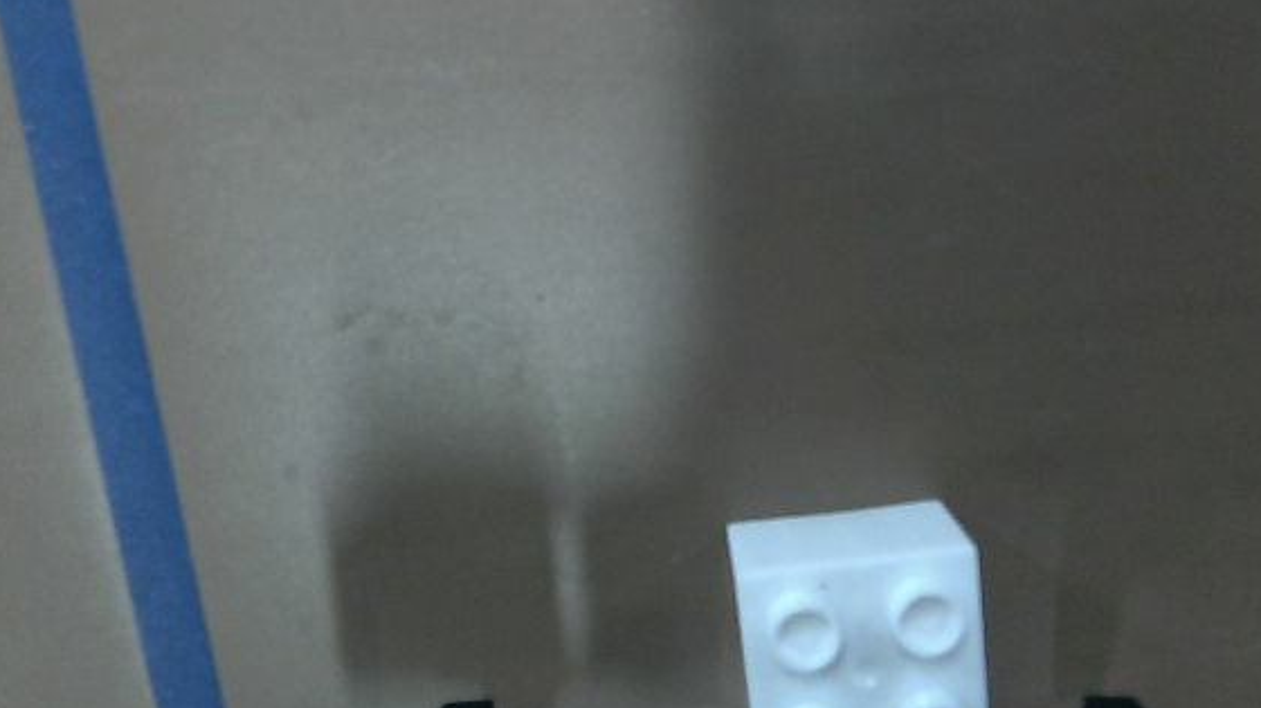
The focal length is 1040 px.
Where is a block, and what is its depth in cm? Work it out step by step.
Location: (859, 601)
Endpoints: (745, 658), (984, 630)
Apparent size = sqrt((984 - 745)**2 + (658 - 630)**2) = 241 px
True size ~ 3.3 cm
Distance = focal length * true size / apparent size = 1040 * 3.3 / 241 = 14.2 cm
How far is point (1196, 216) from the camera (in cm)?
15.2
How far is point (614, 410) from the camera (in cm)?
15.4
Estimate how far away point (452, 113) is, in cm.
14.5
